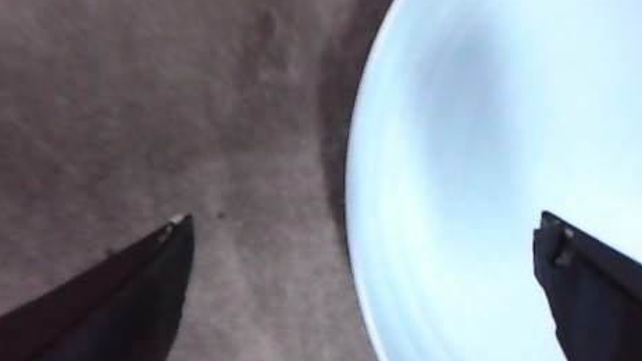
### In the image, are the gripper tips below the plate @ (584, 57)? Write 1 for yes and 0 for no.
1

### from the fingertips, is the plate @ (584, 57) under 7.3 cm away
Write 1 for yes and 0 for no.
0

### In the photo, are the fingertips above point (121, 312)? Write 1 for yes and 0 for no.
1

